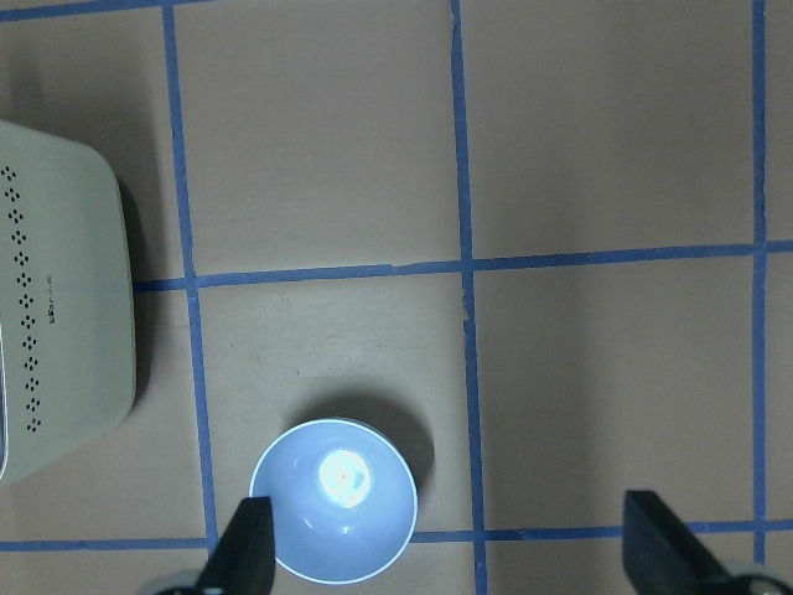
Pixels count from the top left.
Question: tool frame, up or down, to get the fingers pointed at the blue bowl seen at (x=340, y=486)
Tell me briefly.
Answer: The gripper should go down.

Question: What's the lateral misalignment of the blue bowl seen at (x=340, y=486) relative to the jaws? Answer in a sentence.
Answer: The left/right displacement of the blue bowl relative to the tool tip is 6.5 centimeters left.

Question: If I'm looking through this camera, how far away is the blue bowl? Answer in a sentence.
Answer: The z-distance from the camera to the blue bowl is 50.3 centimeters.

